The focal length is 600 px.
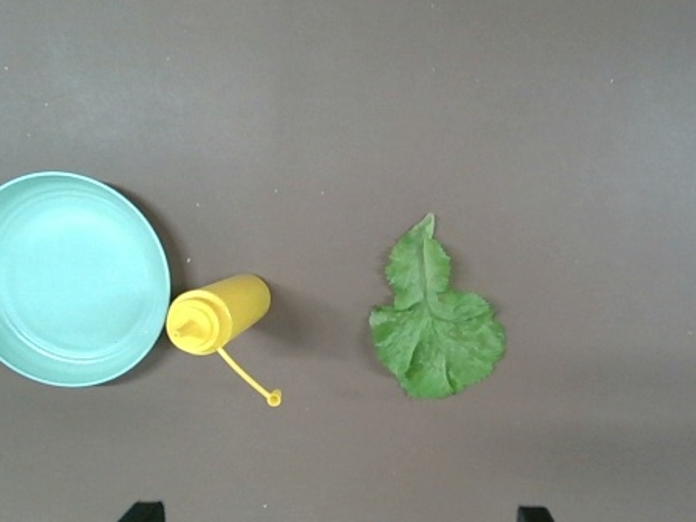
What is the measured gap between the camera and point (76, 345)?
23.05 inches

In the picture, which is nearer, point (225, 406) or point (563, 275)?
point (563, 275)

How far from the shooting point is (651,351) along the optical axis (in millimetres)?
545

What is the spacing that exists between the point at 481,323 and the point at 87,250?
375 millimetres

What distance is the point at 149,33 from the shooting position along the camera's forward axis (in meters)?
0.560

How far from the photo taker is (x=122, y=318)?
0.579m

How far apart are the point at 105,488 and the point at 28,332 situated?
17.4cm

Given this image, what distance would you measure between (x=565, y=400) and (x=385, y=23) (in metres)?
0.386

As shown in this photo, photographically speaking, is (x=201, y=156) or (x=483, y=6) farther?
(x=201, y=156)

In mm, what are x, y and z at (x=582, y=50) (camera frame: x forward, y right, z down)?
(527, 207, -186)

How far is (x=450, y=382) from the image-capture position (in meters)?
0.557

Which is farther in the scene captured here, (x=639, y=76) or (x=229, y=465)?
(x=229, y=465)

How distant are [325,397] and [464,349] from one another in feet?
0.467

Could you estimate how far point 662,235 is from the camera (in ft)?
1.754

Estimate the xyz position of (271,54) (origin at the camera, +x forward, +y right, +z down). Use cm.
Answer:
(55.2, -6.7, -18.3)

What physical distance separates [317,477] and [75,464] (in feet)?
0.807

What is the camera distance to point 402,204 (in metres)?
0.554

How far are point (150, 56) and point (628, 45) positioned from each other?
426 mm

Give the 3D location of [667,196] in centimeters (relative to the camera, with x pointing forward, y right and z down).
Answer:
(53.1, 29.1, -5.9)

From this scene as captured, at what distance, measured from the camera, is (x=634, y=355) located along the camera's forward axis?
54.7cm

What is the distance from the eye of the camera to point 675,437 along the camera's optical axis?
55.0 cm
